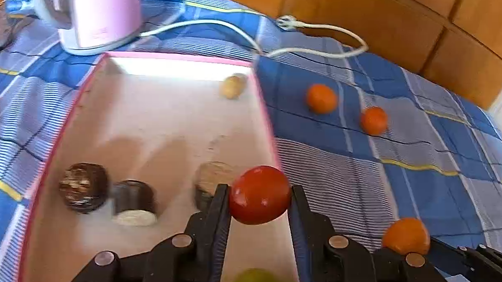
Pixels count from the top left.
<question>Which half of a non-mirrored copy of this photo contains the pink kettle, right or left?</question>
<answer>left</answer>
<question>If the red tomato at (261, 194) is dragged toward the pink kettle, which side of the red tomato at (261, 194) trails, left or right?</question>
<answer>right</answer>
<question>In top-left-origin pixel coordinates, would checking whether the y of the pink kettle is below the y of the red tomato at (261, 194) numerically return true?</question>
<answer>yes</answer>
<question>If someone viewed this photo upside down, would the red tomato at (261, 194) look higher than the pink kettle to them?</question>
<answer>yes</answer>
